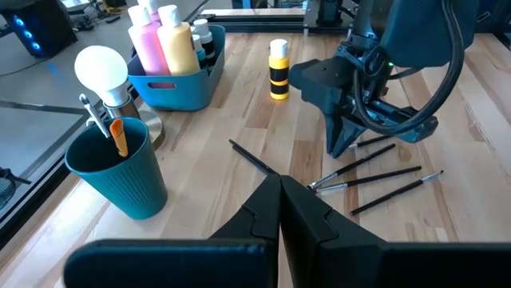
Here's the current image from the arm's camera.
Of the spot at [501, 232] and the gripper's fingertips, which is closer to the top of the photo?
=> The gripper's fingertips.
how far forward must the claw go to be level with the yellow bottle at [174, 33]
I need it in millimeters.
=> Approx. 312 mm.
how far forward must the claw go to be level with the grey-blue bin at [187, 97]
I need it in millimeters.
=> Approx. 339 mm.
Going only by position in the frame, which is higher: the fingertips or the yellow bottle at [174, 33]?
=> The yellow bottle at [174, 33].
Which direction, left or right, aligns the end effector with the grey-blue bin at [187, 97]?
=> Left.
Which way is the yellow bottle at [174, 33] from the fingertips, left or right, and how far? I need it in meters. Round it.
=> Left by 0.13 m.
